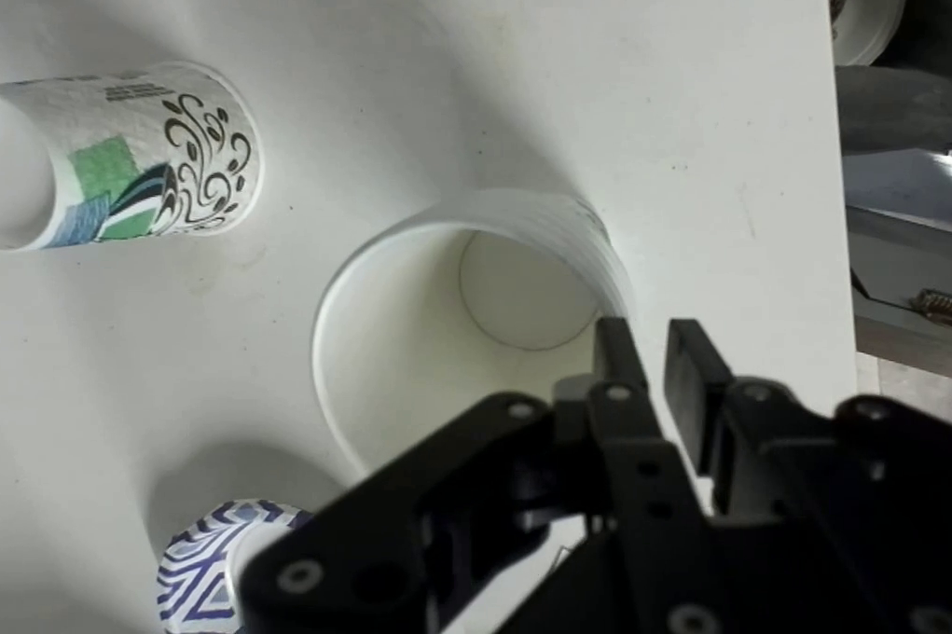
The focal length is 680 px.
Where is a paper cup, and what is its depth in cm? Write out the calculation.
Location: (99, 157)
Edges: (83, 77), (97, 240)
Size in the image = √((97 - 83)² + (240 - 77)²) = 164 px
Actual size ≈ 6.7 cm
Depth = focal length · actual size / size in the image = 680 · 6.7 / 164 = 27.8 cm
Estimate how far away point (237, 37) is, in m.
0.336
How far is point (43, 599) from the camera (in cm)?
47.3
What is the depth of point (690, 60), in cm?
30.2
